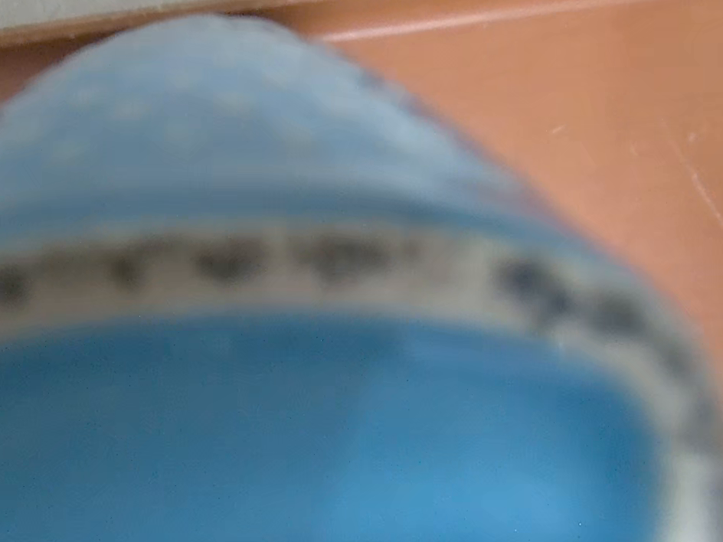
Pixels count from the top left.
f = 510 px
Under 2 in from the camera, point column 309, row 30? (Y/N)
N
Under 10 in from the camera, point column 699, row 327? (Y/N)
Y
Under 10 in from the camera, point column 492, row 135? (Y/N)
Y
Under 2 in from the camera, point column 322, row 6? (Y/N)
N
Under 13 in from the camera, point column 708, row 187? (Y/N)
Y
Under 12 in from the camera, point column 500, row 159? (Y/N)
Y
